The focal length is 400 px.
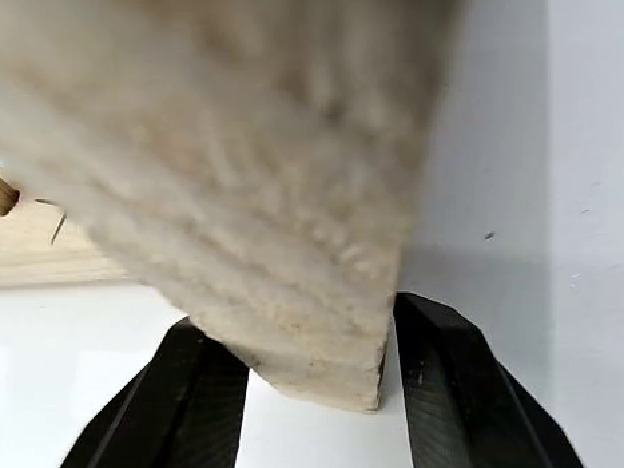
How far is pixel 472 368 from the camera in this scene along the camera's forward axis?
61 millimetres

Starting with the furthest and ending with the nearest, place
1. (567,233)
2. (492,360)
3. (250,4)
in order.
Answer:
(567,233) → (492,360) → (250,4)

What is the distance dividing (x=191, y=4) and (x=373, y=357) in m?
0.058

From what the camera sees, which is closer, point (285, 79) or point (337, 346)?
point (285, 79)

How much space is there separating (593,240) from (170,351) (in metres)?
0.122

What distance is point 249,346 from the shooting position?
0.071 meters

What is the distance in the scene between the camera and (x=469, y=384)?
0.058 m

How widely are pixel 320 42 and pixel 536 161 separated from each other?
12.2 cm

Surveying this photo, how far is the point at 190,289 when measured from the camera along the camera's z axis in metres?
0.061

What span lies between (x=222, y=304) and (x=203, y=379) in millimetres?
12

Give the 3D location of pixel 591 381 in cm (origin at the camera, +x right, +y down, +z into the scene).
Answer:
(7.2, 3.8, 9.8)

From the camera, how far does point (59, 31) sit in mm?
39

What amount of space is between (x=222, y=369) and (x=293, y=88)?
0.156 feet

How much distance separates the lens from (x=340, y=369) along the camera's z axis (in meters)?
0.076

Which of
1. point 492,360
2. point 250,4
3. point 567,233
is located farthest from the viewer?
point 567,233

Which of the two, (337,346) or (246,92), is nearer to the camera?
(246,92)

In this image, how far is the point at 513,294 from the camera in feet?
0.377

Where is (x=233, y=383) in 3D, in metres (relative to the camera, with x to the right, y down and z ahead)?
(-0.014, 0.027, 0.072)

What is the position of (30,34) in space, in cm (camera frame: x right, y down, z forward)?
(-2.5, -1.7, 3.9)

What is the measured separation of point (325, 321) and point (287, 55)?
1.47 inches

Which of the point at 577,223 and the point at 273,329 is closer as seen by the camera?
the point at 273,329

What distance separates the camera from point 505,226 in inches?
4.98

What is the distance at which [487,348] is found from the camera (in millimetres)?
64
